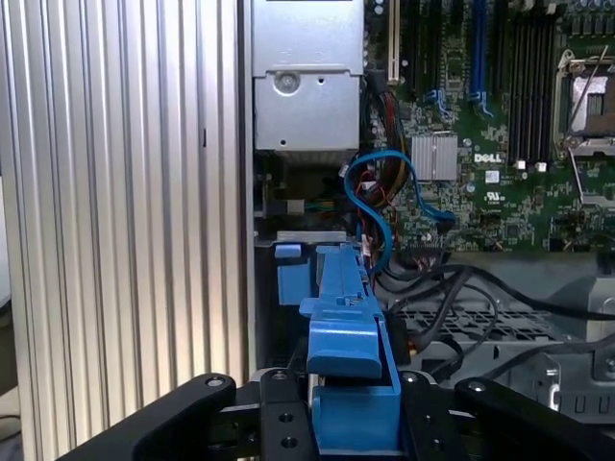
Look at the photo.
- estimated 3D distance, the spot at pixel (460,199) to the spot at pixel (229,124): 24.3 centimeters
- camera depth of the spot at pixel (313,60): 22.4 centimeters
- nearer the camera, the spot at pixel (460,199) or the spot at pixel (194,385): The spot at pixel (194,385)
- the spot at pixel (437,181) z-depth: 37.1 centimeters
